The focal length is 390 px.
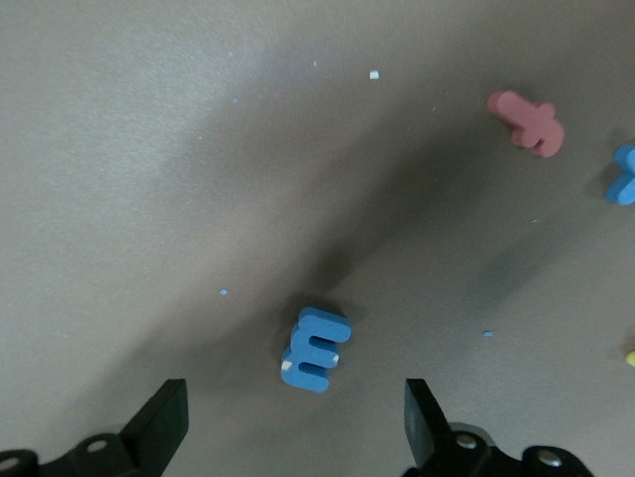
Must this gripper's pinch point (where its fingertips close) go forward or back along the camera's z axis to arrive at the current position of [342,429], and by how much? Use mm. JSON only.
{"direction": "forward", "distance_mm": 29}

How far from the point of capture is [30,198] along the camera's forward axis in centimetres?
14.7

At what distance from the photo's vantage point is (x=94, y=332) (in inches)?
6.50

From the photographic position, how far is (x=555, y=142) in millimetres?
154

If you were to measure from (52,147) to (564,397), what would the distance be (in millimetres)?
263

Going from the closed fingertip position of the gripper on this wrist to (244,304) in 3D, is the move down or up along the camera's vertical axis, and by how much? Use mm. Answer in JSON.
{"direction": "up", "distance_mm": 35}

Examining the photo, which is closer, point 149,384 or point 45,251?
point 45,251

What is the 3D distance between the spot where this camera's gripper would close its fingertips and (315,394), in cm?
2.5

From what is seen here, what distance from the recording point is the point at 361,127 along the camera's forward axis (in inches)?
5.97

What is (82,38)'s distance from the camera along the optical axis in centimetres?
13.3

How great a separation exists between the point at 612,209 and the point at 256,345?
0.173m

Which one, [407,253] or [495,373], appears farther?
[495,373]

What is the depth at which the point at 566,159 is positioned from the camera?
163mm

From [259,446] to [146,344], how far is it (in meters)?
0.077

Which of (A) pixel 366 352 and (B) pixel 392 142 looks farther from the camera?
(A) pixel 366 352

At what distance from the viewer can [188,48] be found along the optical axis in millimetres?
137

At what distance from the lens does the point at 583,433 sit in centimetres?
20.9

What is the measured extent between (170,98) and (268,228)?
61 mm

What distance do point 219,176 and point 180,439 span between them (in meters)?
0.102

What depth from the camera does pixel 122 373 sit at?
0.564 feet

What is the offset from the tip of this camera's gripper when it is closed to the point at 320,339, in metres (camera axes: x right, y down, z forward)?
(0.011, -0.018, 0.012)

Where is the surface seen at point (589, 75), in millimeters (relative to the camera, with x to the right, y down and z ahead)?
(109, -68, 154)

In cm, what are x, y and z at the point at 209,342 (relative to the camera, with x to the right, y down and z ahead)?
(-5.0, 4.5, 17.2)

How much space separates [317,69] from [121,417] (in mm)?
177

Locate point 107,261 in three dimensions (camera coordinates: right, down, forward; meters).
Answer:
(-0.087, 0.008, 0.157)
